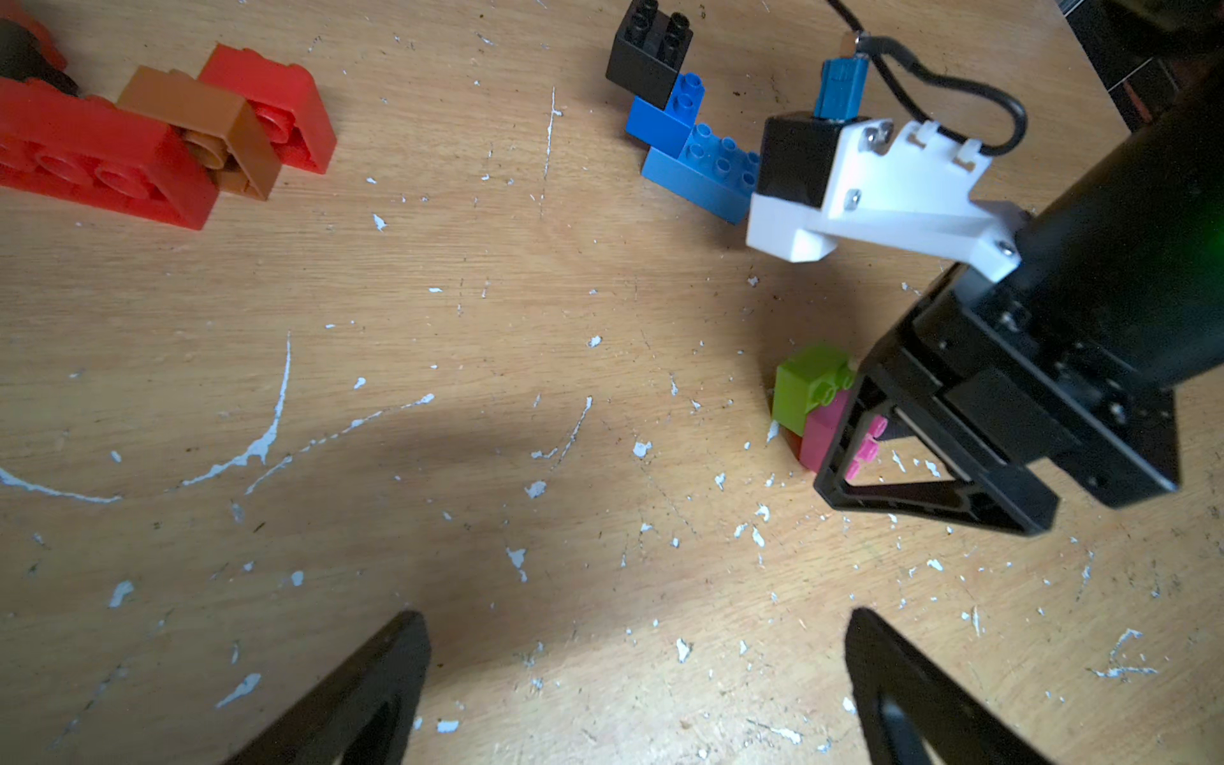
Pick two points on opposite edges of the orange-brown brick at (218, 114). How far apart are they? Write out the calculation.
Physical size ≈ 2.4 cm
Edge pixels: (192, 147), (235, 93)
Size in pixels = √((235 - 192)² + (147 - 93)²) = 69 px
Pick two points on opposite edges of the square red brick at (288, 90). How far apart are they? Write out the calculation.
Physical size ≈ 2.6 cm
Edge pixels: (259, 121), (307, 71)
Size in pixels = √((307 - 259)² + (121 - 71)²) = 69 px
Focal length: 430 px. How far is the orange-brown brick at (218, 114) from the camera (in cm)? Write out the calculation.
Distance from the camera = focal length × physical size / size in pixels = 430 × 2.4 / 69 = 15.0 cm
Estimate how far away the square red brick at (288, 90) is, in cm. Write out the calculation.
Distance from the camera = focal length × physical size / size in pixels = 430 × 2.6 / 69 = 16.2 cm
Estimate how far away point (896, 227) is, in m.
0.14
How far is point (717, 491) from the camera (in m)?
0.20
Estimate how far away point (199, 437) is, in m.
0.15
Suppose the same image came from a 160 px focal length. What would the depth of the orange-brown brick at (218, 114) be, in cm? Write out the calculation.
Distance from the camera = focal length × physical size / size in pixels = 160 × 2.4 / 69 = 5.6 cm
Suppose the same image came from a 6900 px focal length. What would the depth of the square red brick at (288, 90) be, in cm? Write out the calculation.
Distance from the camera = focal length × physical size / size in pixels = 6900 × 2.6 / 69 = 260.0 cm
